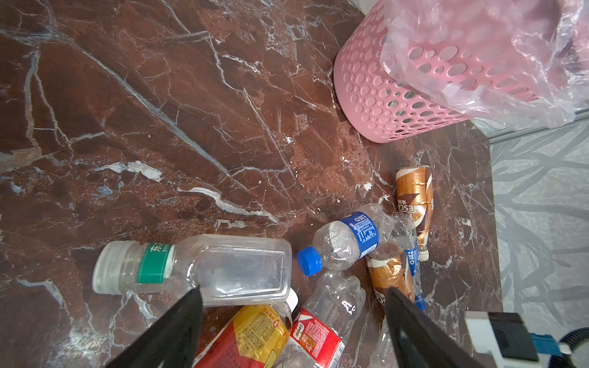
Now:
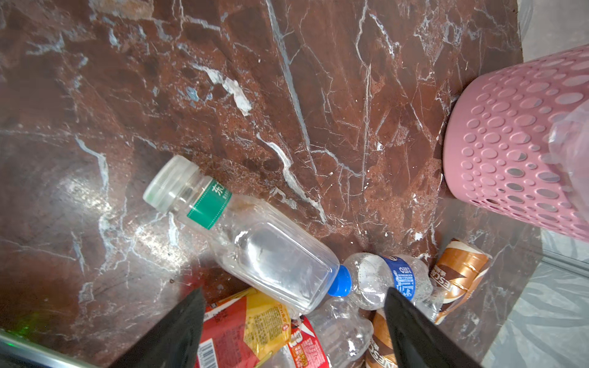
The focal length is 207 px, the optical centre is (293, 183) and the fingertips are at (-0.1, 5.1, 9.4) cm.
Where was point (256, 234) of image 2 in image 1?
[201, 262]
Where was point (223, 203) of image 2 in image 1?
[164, 255]
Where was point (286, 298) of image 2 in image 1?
[257, 298]
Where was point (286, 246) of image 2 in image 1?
[233, 257]
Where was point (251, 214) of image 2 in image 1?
[190, 249]
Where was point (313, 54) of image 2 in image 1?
[191, 107]
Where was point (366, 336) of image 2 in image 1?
[356, 290]
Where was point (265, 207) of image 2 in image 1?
[201, 238]
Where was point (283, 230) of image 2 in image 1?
[223, 246]
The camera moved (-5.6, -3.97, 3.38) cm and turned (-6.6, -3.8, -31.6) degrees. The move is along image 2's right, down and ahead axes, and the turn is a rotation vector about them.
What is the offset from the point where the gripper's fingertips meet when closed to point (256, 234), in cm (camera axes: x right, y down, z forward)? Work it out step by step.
Match in image 1: (201, 262)
Lens distortion: small
Corrected for the turn = (201, 262) rotated by (6.6, 3.8, 31.6) degrees = (198, 183)
Disparity in x = 198 − 256 = -58 px
Pixels from centre = 198 − 293 = -95 px
Depth = (focal length × move right − pixels from centre × move ahead) / disparity = (207 × (-5.6) − (-95) × 3.38) / (-58) = (-1159.2 − (-321.1)) / (-58) = -838.1 / (-58) = 14.5 cm
Right of the camera ≈ -2.6 cm
Down from the camera ≈ 3.4 cm
From the fingertips = (right, down, depth) − fingertips = (-2.6, 3.4, 14.5) − (-0.1, 5.1, 9.4) = (-2.5, -1.7, 5.1) cm
Between the fingers? no
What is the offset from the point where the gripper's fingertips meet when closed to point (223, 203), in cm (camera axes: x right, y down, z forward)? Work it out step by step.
Match in image 1: (164, 255)
Lens distortion: small
Corrected for the turn = (164, 255) rotated by (6.6, 3.8, 31.6) degrees = (172, 158)
Disparity in x = 172 − 223 = -51 px
Pixels from centre = 172 − 293 = -121 px
Depth = (focal length × move right − pixels from centre × move ahead) / disparity = (207 × (-5.6) − (-121) × 3.38) / (-51) = (-1159.2 − (-408.98)) / (-51) = -750.22 / (-51) = 14.7 cm
Right of the camera = (x − centre x) × depth / focal length = (223 − 293) × 14.7 / 207 = -5.0 cm
Down from the camera = (y − centre y) × depth / focal length = (203 − 183) × 14.7 / 207 = 1.4 cm
From the fingertips = (right, down, depth) − fingertips = (-5.0, 1.4, 14.7) − (-0.1, 5.1, 9.4) = (-4.9, -3.7, 5.3) cm
Between the fingers? no
